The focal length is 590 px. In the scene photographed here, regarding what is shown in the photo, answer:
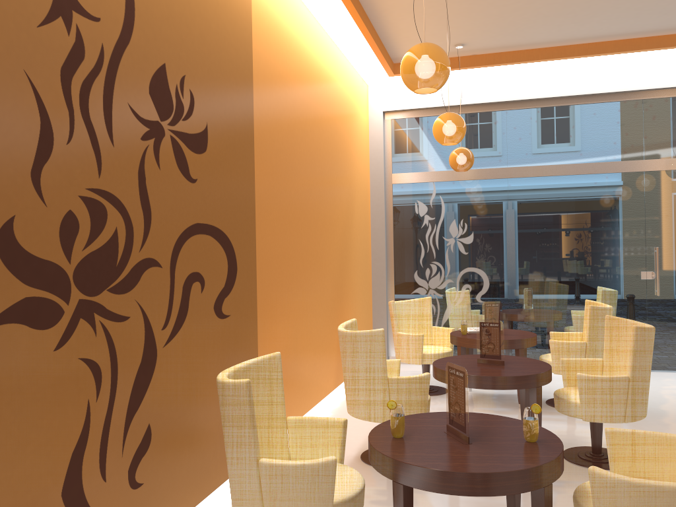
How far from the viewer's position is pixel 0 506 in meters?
2.05

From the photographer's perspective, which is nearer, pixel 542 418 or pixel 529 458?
pixel 529 458

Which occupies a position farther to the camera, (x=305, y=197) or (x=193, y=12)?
(x=305, y=197)

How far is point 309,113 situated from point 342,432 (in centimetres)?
341

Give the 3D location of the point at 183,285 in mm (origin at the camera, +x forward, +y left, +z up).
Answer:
(3272, 865, -179)

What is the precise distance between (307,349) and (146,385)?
254 centimetres

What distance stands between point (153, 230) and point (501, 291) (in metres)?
5.73

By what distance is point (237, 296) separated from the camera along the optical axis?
3947 millimetres

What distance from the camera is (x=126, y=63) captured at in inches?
110

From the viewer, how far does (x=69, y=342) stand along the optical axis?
240 centimetres

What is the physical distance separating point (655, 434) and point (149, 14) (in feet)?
10.5

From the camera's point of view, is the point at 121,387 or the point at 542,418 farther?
the point at 542,418

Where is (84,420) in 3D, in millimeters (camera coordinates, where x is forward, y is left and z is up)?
(2474, 1073, -704)

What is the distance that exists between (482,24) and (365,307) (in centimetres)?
368

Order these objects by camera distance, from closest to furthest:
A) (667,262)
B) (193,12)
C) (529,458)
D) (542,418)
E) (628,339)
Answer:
1. (529,458)
2. (193,12)
3. (628,339)
4. (542,418)
5. (667,262)

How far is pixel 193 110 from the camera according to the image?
3.41 meters

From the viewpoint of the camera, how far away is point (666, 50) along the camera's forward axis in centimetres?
693

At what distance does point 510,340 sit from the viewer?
5657mm

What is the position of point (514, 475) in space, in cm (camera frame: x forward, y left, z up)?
(228, -69, -86)

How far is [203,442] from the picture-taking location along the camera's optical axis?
11.4 feet

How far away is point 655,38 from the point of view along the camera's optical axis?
679 centimetres

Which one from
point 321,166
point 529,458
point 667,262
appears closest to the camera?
point 529,458

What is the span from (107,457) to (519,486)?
1769 mm
